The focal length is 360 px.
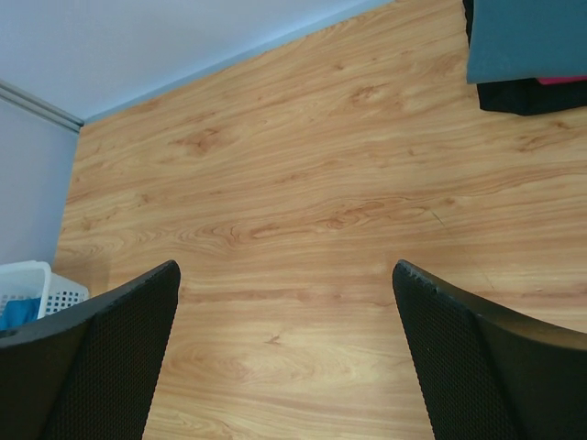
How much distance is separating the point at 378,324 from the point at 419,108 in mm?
287

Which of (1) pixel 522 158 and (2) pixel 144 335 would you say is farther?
(1) pixel 522 158

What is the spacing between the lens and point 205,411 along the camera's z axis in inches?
20.27

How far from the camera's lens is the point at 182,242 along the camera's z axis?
24.60 inches

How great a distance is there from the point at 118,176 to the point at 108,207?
0.233 feet

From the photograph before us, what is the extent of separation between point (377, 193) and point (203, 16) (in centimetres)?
43.8

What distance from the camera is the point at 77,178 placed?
852mm

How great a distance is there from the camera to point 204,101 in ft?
2.279

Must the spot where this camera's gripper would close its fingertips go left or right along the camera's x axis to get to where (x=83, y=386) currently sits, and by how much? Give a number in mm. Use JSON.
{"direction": "left", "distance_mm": 45}

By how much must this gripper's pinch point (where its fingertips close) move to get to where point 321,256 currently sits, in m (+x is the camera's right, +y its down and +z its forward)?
(0.045, 0.032, 0.340)

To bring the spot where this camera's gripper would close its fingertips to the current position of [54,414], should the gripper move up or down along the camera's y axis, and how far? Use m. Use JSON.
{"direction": "down", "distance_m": 0.019}

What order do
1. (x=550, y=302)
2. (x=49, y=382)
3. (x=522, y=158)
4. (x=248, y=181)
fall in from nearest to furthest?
(x=49, y=382), (x=550, y=302), (x=522, y=158), (x=248, y=181)

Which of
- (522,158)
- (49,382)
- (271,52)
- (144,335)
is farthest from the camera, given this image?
(271,52)

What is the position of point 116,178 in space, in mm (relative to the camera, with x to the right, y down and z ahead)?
(-377, -88, 772)

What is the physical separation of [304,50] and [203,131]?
9.31 inches

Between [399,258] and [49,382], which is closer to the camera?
[49,382]

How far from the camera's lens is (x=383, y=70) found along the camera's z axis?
0.516 meters

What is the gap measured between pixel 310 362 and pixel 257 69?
504 mm

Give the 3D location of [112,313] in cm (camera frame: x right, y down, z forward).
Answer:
(-4.6, 2.5, 9.2)

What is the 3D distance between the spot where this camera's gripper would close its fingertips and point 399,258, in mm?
320

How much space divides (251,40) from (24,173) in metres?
0.622

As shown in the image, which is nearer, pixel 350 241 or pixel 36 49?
pixel 350 241

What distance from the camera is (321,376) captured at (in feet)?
1.466

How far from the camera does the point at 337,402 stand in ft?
1.408

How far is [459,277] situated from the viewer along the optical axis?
15.74 inches

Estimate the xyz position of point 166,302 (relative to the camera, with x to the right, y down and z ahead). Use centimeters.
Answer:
(-4.5, 3.1, 13.0)

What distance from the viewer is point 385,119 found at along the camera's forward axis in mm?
495
